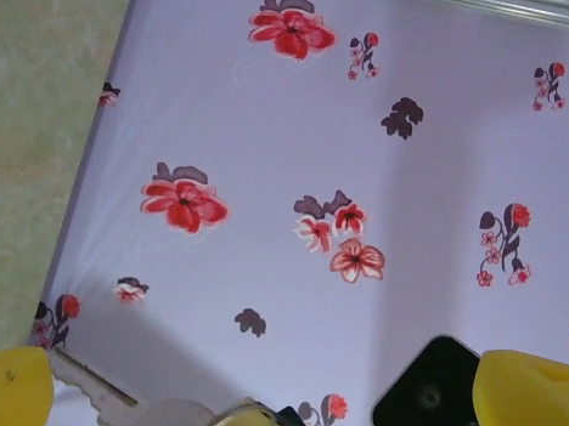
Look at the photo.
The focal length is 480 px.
closer one? pixel (124, 351) / pixel (90, 27)
pixel (90, 27)
Camera distance of pixel (234, 396) in m? Roughly is fine.
about 0.63 metres
Would you say pixel (276, 155) sits under 0.4 metres away from the camera?
no
From where this photo was taken, how far away is pixel (422, 209) in m? Roughly is fine.
about 0.64 metres
need distance pixel (234, 396) to pixel (254, 62)
Report lengths in m. Roughly is fine.
about 0.45 metres
Looking at this photo, what's the depth of pixel (479, 177) in m? Roughly is fine.
about 0.64 metres
How far off is pixel (254, 62) from whoever took this picture in m? Roughly is fine.
about 0.65 metres
